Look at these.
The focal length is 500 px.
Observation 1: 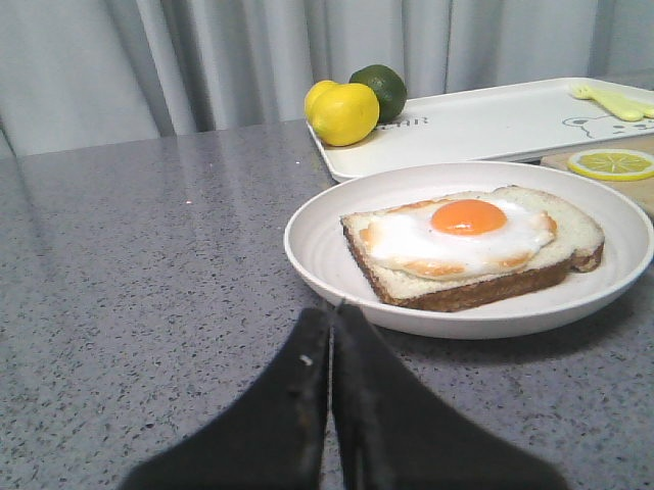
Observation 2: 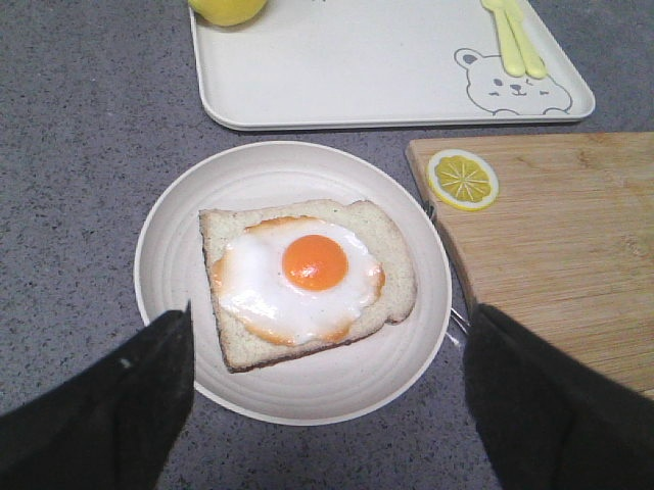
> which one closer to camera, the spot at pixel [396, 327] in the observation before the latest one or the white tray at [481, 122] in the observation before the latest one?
The spot at pixel [396, 327] in the observation before the latest one
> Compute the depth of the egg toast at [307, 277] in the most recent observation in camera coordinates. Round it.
~12 in
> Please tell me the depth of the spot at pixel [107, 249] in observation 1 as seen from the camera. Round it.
~15 in
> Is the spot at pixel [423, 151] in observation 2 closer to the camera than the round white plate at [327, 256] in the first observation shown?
No
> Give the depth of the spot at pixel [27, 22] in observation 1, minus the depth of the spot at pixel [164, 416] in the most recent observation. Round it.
20 in
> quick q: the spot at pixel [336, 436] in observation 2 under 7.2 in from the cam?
No
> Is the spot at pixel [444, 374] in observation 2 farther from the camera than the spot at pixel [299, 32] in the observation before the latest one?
No
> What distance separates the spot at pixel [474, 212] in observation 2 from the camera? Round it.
~15 in
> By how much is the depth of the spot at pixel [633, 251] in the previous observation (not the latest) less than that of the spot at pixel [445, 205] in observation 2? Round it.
5 in
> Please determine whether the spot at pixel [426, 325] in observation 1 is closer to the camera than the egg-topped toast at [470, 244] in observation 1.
Yes
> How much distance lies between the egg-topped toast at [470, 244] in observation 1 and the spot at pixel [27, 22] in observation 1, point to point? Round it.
~24 in
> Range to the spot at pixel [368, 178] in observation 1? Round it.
~15 in
